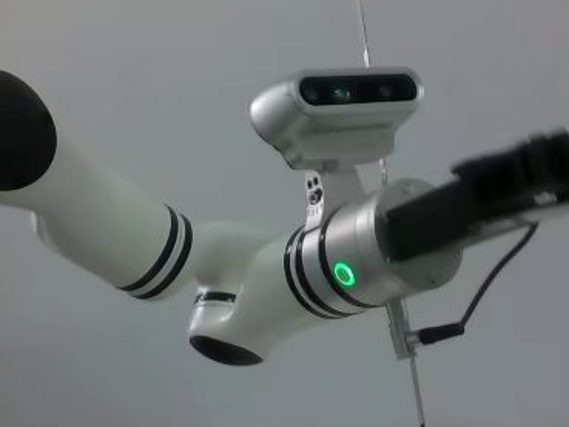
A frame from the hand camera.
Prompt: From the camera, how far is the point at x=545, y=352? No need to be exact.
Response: 797 millimetres

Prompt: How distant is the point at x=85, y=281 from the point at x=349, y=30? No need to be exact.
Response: 307 millimetres

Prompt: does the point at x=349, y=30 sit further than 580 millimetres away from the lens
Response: Yep

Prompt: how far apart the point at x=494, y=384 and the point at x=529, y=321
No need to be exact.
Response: 62 millimetres

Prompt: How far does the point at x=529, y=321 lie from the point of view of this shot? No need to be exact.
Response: 796 millimetres

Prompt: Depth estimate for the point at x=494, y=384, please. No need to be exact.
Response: 798 millimetres

